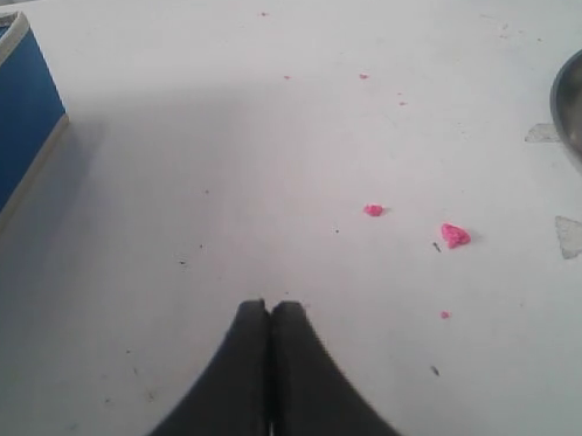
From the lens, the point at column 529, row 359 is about 270 millimetres away.
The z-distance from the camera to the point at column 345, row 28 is 523 millimetres.
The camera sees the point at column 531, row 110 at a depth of 407 millimetres.
